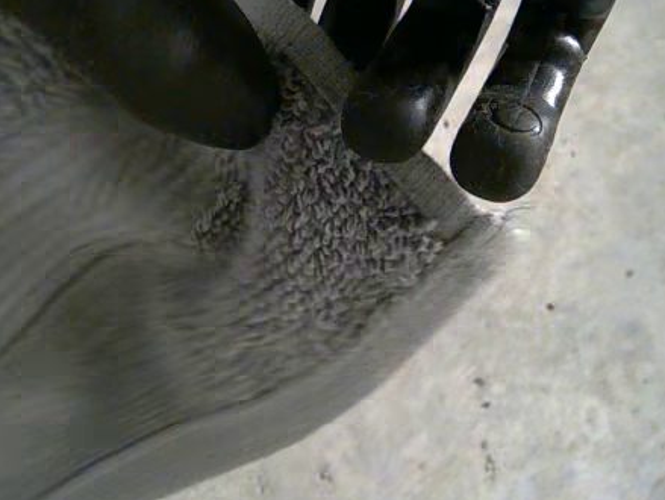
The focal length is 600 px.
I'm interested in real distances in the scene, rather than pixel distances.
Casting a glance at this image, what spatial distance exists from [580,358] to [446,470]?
0.208 metres

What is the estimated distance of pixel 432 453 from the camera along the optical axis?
58.0cm

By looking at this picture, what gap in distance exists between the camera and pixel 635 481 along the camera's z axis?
662 millimetres

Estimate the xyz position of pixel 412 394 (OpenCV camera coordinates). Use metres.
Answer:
(0.076, 0.137, 0.587)

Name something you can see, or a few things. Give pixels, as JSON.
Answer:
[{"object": "towel", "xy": [129, 326]}]

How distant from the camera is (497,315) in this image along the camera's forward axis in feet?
2.114

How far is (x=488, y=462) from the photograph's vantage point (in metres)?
0.600

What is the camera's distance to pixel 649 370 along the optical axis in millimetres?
705

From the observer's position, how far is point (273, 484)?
523mm

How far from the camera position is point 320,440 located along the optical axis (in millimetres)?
544

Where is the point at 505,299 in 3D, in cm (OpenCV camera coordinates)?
(18.4, 5.2, 65.3)

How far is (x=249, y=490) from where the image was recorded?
1.689 feet
